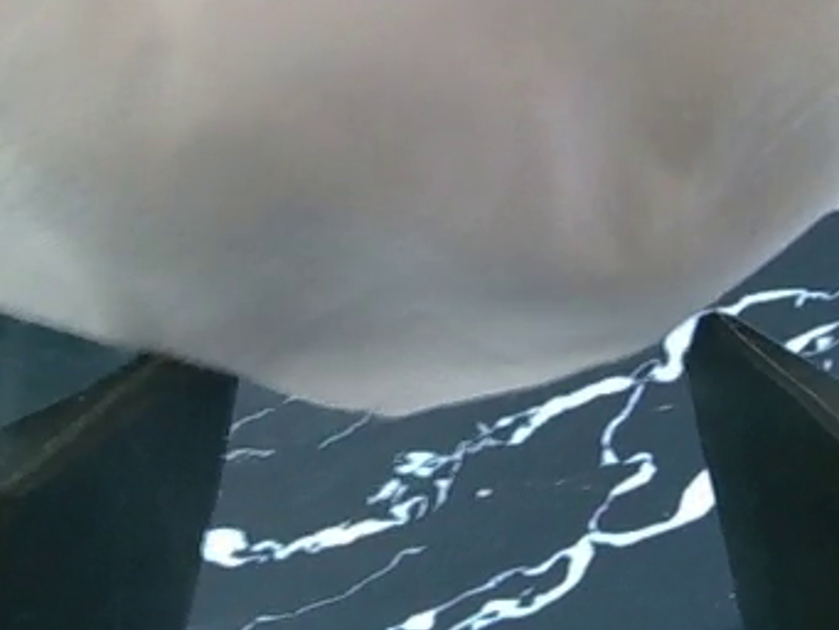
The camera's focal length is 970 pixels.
distance from fingertips to the beige cloth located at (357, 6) - 5.6 centimeters
